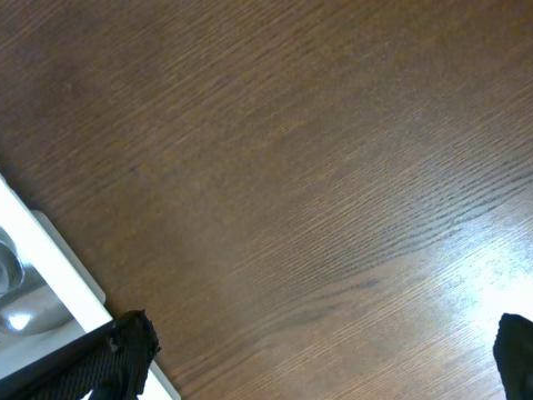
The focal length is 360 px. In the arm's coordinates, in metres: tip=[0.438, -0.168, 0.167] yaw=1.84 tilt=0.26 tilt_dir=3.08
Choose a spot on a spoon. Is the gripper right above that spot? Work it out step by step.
Spoon: at (29, 311)
Going straight down, the gripper lands at: (301, 203)
Offset right in the image ≈ -0.190 m
Offset up in the image ≈ -0.071 m
Image right, in the arm's axes = (cos(yaw), sin(yaw)) = (cos(1.84), sin(1.84)) = (-0.266, 0.964)
Image up, in the arm's axes = (-sin(yaw), cos(yaw)) = (-0.964, -0.266)
Move = offset right · image right + offset up · image up = -0.190 · (-0.266, 0.964) + (-0.071) · (-0.964, -0.266) = (0.119, -0.164) m
Target = tip + move = (0.438, -0.168) + (0.119, -0.164) = (0.557, -0.332) m
Distance to move = √(0.119² + (-0.164)²) = 0.203 m
Lined up (within 0.02 m)? 0.203 ≥ 0.02, so no
